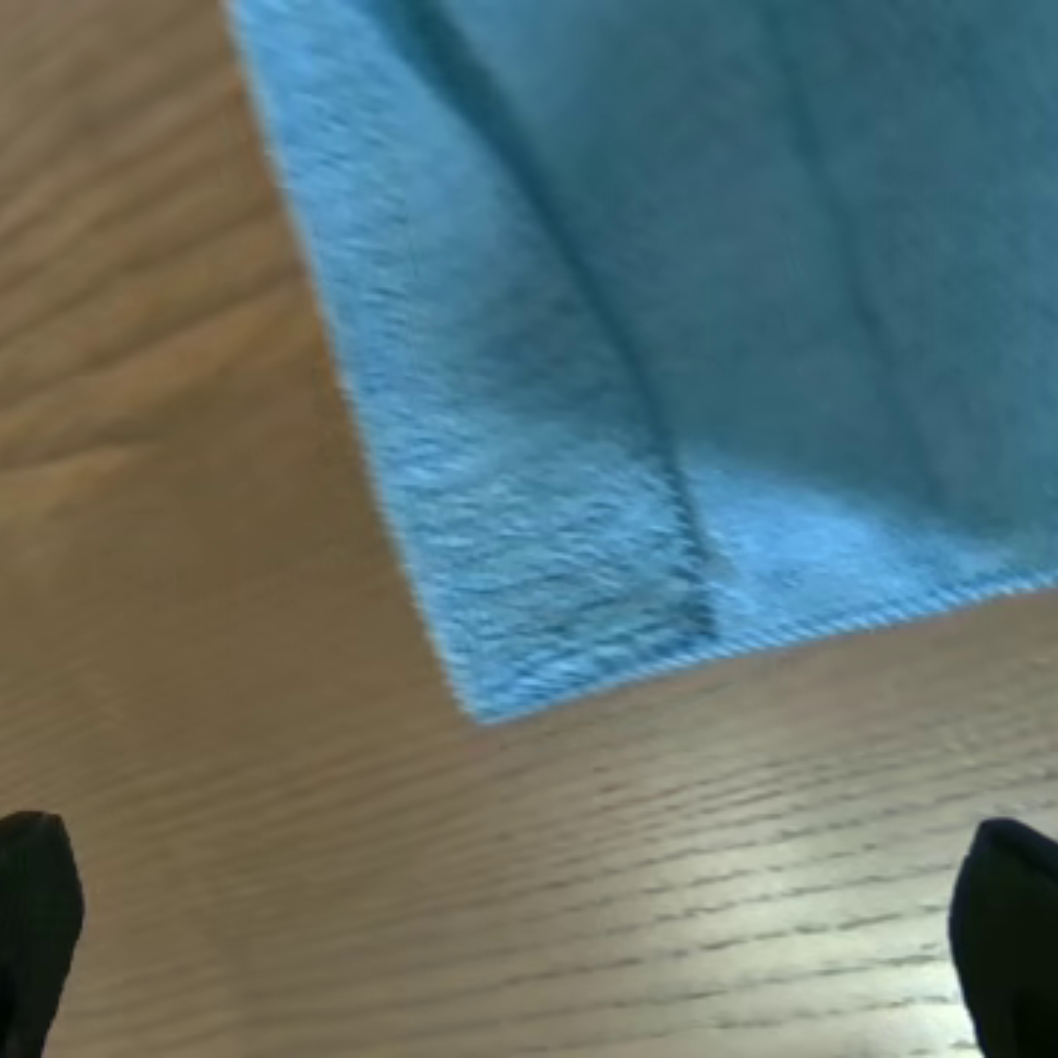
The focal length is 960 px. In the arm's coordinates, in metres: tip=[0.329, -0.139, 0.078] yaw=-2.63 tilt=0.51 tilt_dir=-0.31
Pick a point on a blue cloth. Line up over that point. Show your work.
Blue cloth: at (874, 310)
Spot straight below the gripper: (670, 676)
Gap right in the picture ~ 0.032 m
Gap up in the picture ~ 0.066 m
Picture right, in the arm's axes = (cos(yaw), sin(yaw)) = (cos(-2.63), sin(-2.63)) = (-0.872, -0.490)
Picture up, in the arm's axes = (-sin(yaw), cos(yaw)) = (0.490, -0.872)
Move = gap right * picture right + gap up * picture up = 0.032 * (-0.872, -0.490) + 0.066 * (0.490, -0.872) = (0.004, -0.073) m
Target = tip + move = (0.329, -0.139) + (0.004, -0.073) = (0.333, -0.212) m
Distance to move = sqrt(0.004**2 + (-0.073)**2) = 0.073 m
Lined up already (within 0.02 m)? 0.073 >= 0.02, so no
